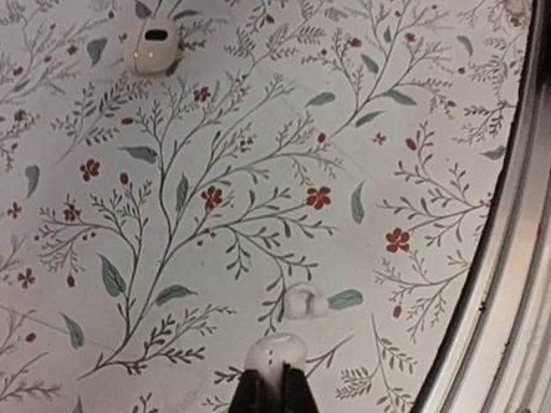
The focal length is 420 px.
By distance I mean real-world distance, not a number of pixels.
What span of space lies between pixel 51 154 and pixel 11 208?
5.2 cm

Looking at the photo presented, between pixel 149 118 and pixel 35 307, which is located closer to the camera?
pixel 35 307

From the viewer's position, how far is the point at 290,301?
266mm

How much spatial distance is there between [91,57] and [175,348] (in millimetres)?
254

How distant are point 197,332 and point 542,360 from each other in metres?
0.243

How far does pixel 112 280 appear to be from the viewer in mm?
266

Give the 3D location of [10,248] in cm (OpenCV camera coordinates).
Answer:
(-19.3, 3.4, 26.8)

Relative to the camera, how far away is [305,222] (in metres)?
0.287

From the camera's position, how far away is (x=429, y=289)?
27.3 centimetres

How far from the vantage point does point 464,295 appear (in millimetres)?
273

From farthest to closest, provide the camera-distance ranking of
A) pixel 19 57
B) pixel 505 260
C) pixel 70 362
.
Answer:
pixel 19 57
pixel 505 260
pixel 70 362

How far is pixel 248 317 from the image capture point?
0.262 meters

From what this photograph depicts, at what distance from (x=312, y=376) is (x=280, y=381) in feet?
0.558

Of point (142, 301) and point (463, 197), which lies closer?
point (142, 301)

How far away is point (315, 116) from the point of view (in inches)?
12.57

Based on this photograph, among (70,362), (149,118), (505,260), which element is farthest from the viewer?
(149,118)

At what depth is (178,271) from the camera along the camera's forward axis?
271 millimetres

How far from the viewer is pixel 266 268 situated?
27.5 cm

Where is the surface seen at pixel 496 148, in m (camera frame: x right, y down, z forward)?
(0.184, -0.045, 0.317)

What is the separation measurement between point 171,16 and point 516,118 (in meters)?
0.329

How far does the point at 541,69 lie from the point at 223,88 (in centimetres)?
31.7

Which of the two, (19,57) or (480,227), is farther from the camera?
(19,57)

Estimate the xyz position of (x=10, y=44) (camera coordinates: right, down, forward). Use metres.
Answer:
(-0.261, -0.154, 0.339)
